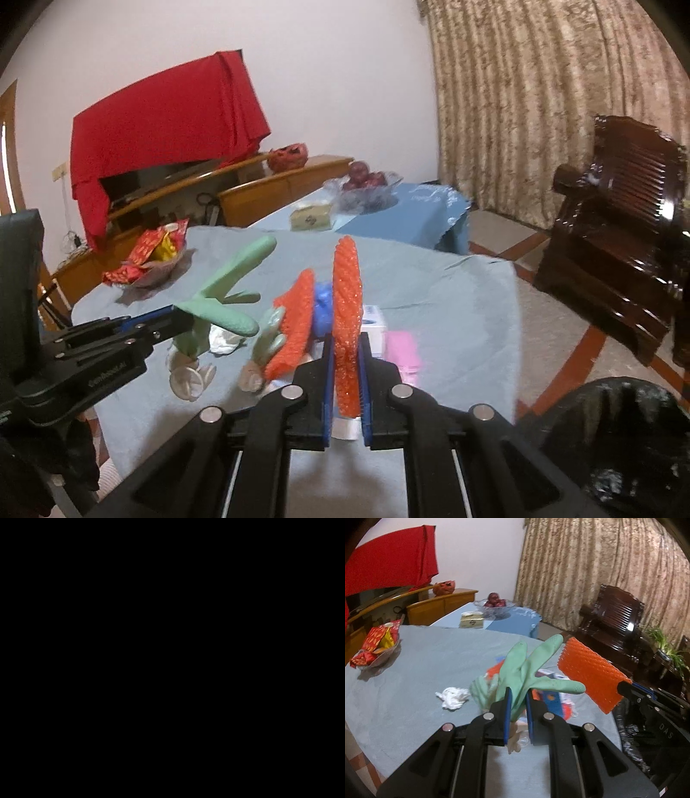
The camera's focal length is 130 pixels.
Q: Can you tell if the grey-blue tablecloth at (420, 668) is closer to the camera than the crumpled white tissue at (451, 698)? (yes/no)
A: No
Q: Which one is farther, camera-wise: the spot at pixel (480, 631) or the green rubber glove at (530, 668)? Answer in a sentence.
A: Between the spot at pixel (480, 631) and the green rubber glove at (530, 668), the greater distance from the camera belongs to the spot at pixel (480, 631).
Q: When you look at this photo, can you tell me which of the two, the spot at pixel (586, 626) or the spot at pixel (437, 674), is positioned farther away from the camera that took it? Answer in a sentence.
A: Of the spot at pixel (586, 626) and the spot at pixel (437, 674), the more remote from the camera is the spot at pixel (586, 626).
